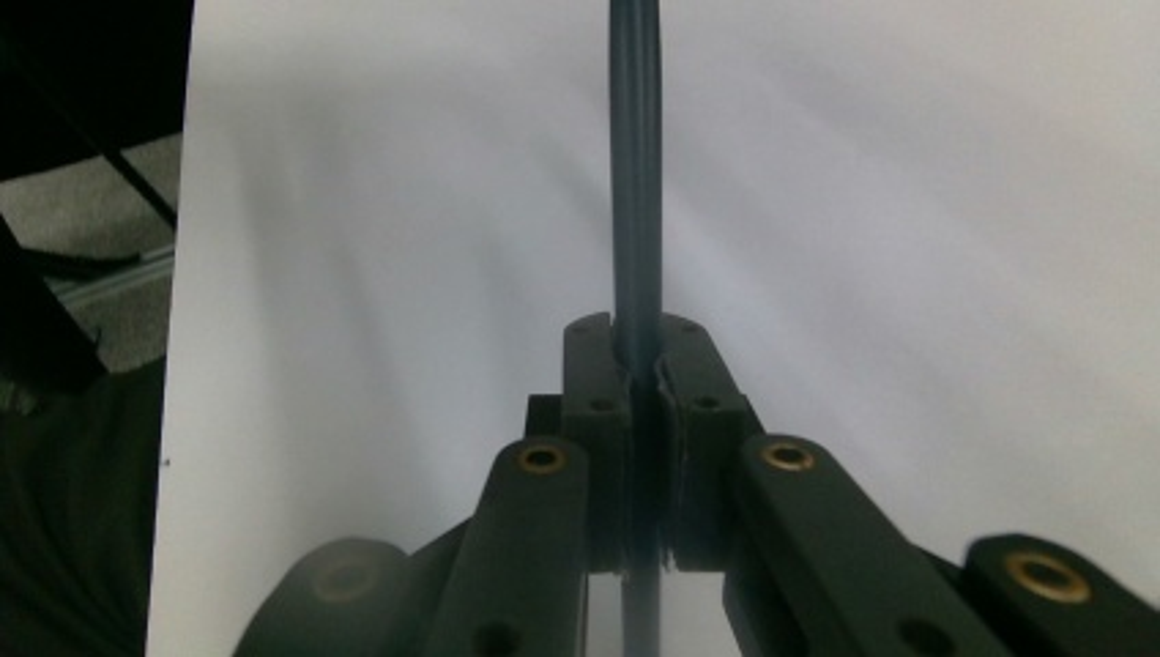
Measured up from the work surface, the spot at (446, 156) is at 0.0cm.
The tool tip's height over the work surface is 6.1cm.
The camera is 15.4cm above the work surface.
